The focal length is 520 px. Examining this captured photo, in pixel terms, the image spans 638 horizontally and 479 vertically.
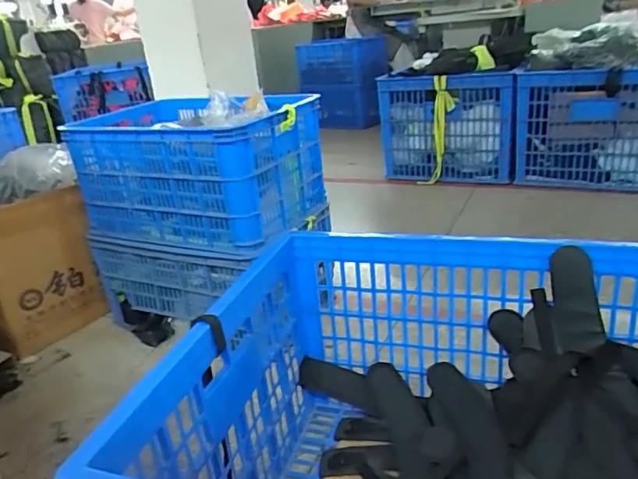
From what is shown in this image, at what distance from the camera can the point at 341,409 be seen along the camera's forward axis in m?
1.113

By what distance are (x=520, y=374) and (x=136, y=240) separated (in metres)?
0.975

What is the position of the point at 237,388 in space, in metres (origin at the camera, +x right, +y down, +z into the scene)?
(-0.128, 0.235, 0.825)

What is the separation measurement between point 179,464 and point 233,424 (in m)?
0.146

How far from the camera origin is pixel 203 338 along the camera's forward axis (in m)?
0.732

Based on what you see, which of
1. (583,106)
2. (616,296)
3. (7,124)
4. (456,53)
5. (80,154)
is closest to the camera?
(616,296)

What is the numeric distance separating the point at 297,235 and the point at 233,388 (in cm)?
31.5

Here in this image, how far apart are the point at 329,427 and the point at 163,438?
1.667 ft

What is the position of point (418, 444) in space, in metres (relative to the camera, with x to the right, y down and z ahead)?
(0.171, 0.353, 0.904)

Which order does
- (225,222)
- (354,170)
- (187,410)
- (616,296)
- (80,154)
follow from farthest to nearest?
(354,170), (80,154), (225,222), (616,296), (187,410)

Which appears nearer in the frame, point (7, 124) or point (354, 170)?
point (7, 124)

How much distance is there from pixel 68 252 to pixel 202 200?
0.495m

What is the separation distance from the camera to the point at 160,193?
1.267 m

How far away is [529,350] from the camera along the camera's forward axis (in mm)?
898

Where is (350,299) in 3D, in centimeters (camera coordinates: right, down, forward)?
(6.2, 11.7, 102.7)

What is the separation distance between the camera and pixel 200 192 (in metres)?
1.205

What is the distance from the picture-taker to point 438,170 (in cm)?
229.1

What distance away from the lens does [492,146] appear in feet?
7.127

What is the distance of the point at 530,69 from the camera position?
6.873 ft

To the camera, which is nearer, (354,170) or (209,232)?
(209,232)

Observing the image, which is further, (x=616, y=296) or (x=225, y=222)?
(x=225, y=222)

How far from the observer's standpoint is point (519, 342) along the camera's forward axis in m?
0.912

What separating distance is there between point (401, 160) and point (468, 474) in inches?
69.78
